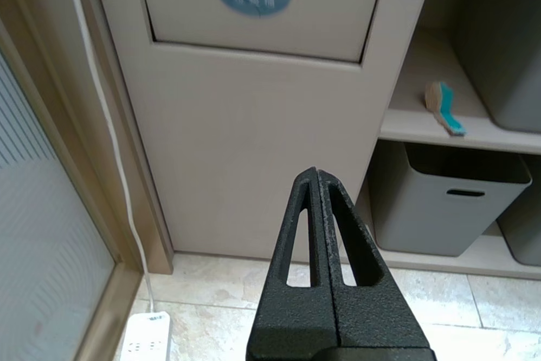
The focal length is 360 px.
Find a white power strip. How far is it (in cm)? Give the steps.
Position in the image: (147, 333)
Edge pixels: (124, 341), (169, 348)
Span in pixels = sqrt((169 - 124)^2 + (348 - 341)^2) = 46 px
Physical span: about 9.8 cm
Depth = focal length * physical span / span in pixels = 360 * 9.8 / 46 = 76.7 cm
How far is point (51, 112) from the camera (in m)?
0.475
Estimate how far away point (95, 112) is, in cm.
52.1
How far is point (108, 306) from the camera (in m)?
0.725
